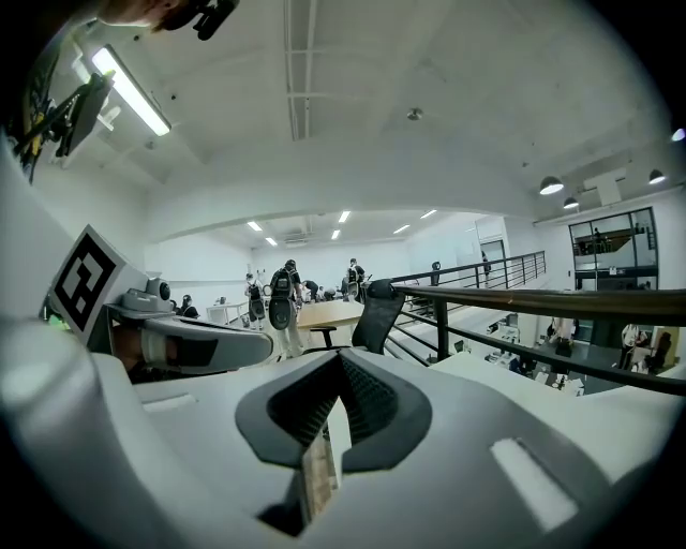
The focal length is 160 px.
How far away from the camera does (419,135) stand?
2.359 meters

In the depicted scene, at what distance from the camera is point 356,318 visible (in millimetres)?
1511

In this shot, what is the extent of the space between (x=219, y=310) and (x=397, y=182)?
5481 mm

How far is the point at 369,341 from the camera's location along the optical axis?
1222 mm

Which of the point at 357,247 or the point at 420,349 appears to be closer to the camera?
the point at 420,349

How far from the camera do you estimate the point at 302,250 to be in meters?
5.658

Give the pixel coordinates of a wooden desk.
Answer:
(322,312)

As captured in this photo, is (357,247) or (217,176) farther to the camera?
(357,247)

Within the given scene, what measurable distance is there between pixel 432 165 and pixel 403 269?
4.344 meters

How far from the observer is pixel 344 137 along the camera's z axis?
220.1cm

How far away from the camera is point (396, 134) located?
2.313 meters

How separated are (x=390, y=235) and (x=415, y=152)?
352.7 centimetres

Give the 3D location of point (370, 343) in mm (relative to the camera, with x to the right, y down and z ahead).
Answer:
(227, 571, 1199)

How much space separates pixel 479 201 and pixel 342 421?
4.414 meters

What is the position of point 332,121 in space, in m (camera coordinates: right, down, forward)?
(-0.140, -2.387, 2.012)

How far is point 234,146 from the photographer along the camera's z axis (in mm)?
1907

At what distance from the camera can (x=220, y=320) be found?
3990 millimetres

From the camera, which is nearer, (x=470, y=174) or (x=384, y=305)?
(x=384, y=305)
